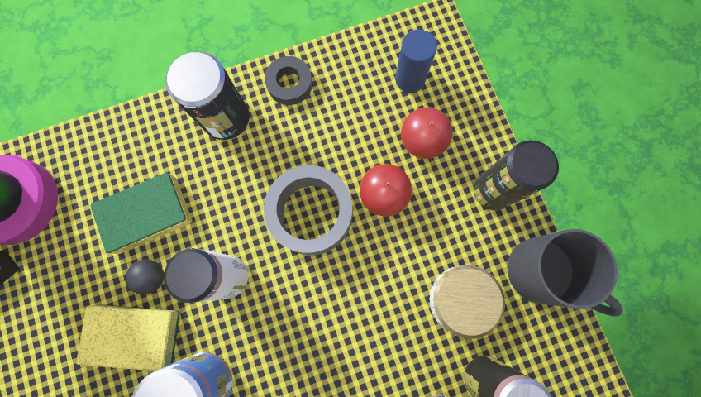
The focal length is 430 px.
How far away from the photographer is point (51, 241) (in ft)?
1.85

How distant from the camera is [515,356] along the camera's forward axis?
532 mm

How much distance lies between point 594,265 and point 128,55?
157.0 cm

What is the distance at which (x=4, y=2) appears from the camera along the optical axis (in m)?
1.55

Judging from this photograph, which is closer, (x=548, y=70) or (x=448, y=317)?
(x=448, y=317)

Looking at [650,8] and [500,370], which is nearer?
[500,370]

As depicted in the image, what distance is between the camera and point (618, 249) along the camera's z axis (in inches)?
53.75

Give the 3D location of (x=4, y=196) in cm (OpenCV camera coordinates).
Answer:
(-41.0, -0.2, 51.3)

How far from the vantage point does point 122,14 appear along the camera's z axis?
5.046 ft

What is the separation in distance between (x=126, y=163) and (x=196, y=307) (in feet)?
0.71

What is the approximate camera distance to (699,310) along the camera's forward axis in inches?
52.27

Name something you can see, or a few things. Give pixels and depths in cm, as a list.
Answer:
- sponge [128, 337]: 51.3 cm
- can [207, 94]: 47.0 cm
- cylinder [415, 59]: 51.2 cm
- mug [565, 271]: 54.7 cm

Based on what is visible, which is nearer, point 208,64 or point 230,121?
point 208,64

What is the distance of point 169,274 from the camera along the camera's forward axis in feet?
1.39

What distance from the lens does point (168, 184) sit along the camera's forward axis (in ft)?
1.80

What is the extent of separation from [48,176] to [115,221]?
0.12 metres

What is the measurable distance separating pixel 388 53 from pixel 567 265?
369mm

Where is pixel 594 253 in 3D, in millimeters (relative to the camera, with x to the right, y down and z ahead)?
(275, 62, 488)
